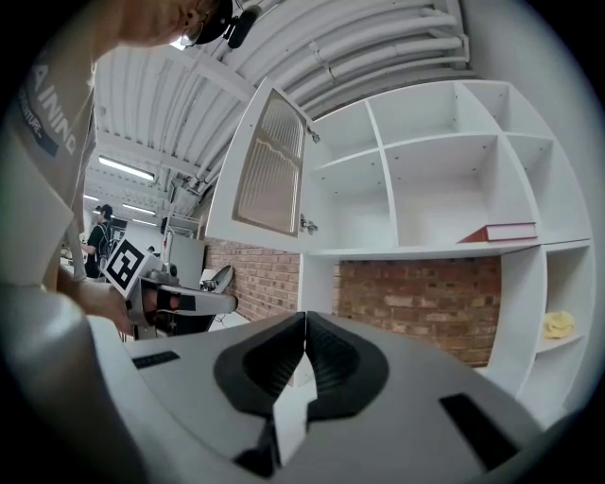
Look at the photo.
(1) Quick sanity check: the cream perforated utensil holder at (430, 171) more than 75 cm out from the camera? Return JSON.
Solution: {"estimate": null}
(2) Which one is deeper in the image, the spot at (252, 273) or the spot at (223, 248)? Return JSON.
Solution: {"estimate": "spot at (223, 248)"}
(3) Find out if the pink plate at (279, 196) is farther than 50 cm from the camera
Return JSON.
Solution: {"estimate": null}
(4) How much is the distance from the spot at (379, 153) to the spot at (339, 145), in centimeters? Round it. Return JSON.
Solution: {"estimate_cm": 39}
